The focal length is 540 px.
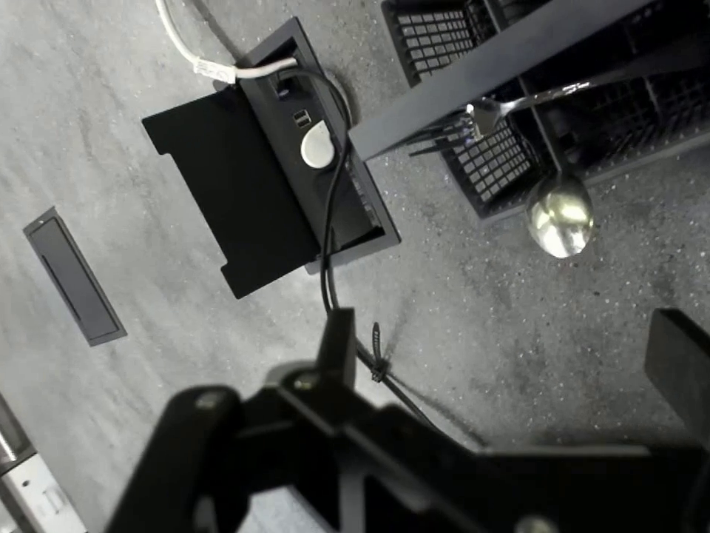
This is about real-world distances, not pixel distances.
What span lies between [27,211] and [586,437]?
93.6 centimetres

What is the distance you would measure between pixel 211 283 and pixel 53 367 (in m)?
0.633

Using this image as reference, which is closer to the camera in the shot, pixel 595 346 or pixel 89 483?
pixel 595 346

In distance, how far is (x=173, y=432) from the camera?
10.0cm

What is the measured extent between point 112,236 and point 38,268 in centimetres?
28.4

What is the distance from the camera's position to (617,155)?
0.305 metres

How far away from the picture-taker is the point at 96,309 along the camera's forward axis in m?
0.968

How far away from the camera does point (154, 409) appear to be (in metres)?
0.984

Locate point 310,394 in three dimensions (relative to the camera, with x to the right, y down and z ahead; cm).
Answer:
(-0.9, 2.6, 11.2)

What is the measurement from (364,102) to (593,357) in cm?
30.8

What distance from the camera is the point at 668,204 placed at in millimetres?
382

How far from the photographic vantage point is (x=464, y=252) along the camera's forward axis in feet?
1.631

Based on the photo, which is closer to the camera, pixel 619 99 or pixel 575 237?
pixel 575 237

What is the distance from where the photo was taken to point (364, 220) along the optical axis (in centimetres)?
55.6

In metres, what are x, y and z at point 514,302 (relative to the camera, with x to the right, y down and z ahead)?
(0.146, 0.033, 0.488)

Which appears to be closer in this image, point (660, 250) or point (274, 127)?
point (660, 250)

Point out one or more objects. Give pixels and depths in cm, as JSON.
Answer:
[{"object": "fork", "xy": [487, 119], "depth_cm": 30.6}, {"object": "spoon", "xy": [560, 218], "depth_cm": 29.0}, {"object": "counter", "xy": [482, 317], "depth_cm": 51.4}, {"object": "cutlery box", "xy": [496, 166], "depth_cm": 37.4}]

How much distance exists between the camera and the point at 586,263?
1.424 ft
